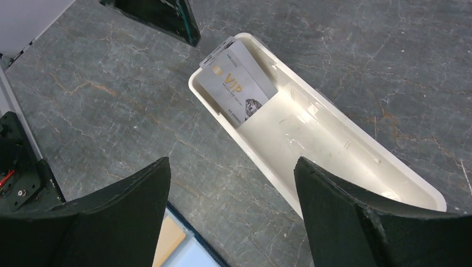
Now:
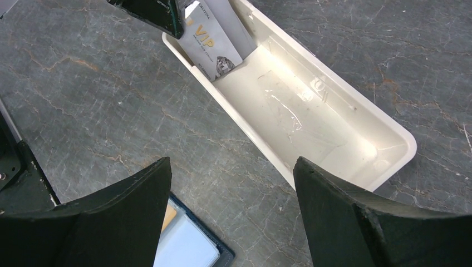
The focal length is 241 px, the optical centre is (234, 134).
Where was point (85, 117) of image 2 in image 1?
[103, 139]
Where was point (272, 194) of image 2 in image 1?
[277, 221]
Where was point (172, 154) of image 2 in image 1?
[183, 178]
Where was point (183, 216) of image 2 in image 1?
[192, 238]
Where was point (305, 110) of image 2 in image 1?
[309, 141]
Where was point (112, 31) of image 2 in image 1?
[131, 59]
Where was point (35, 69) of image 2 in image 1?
[58, 92]
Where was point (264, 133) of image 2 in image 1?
[271, 162]
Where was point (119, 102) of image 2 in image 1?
[135, 126]
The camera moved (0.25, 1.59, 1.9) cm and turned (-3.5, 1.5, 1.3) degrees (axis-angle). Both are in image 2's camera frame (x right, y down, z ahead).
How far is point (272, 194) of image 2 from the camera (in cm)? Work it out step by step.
Same point in image 1: (277, 221)
Lens distortion: small
With the camera's turn undone = (277, 221) rotated by (3.5, -1.5, -1.3) degrees = (271, 203)
Shift in y = 203 − 194 = 9 px, too small to triangulate
Estimated depth ≈ 26.7 cm
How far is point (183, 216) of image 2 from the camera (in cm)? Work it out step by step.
Same point in image 1: (192, 238)
Lens distortion: small
With the camera's turn undone = (192, 238) rotated by (3.5, -1.5, -1.3) degrees = (189, 222)
Shift in x = 189 − 183 = 6 px, too small to triangulate
Estimated depth ≈ 27.9 cm
